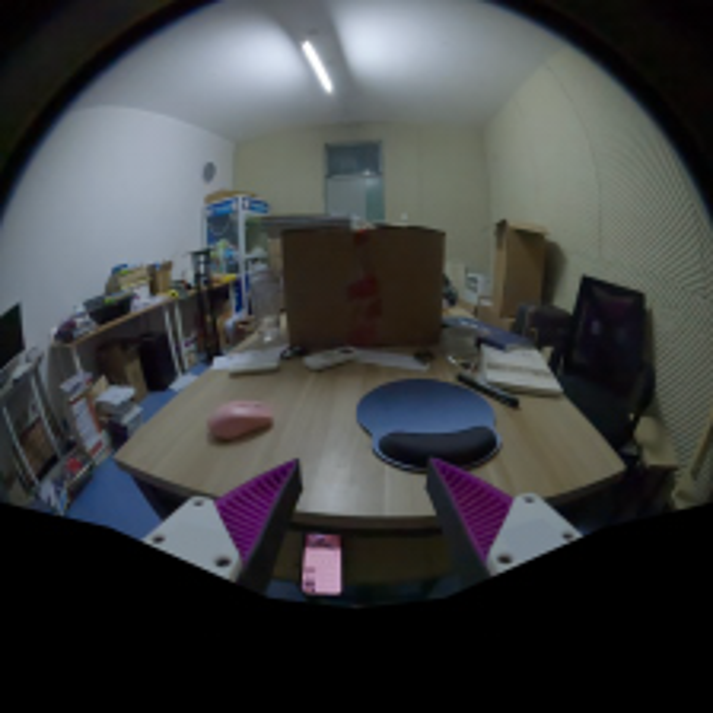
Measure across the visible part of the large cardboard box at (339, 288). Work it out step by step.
Actual span ≈ 40.5 cm
Edge pixels: (284, 288), (440, 288)
Span in pixels = 440 - 284 = 156 px
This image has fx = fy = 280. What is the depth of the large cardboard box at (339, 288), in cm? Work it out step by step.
Depth = focal length × actual span / span in pixels = 280 × 40.5 / 156 = 72.7 cm
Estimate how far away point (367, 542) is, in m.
0.477
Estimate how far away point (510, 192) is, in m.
2.514
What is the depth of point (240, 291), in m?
3.351
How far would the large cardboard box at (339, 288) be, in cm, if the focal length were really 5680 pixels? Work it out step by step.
Depth = focal length × actual span / span in pixels = 5680 × 40.5 / 156 = 1474.6 cm
